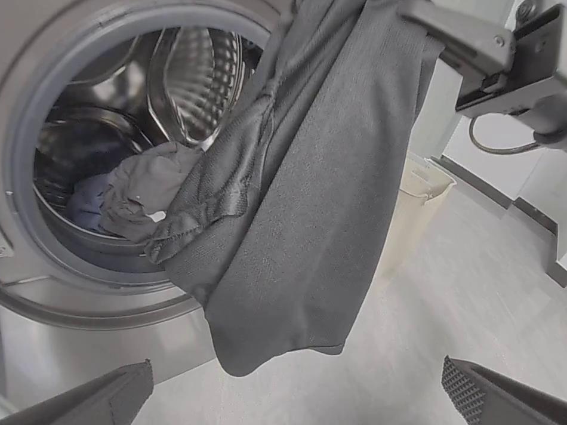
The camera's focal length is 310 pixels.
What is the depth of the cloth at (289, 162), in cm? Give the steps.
Real size ≈ 11.7 cm
Edges: (226, 124), (389, 222)
Apparent size = √((389 - 226)² + (222 - 124)²) = 190 px
Depth = focal length · real size / apparent size = 310 · 11.7 / 190 = 19.1 cm
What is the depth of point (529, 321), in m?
1.025
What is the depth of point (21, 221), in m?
0.210
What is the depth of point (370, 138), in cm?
17.1
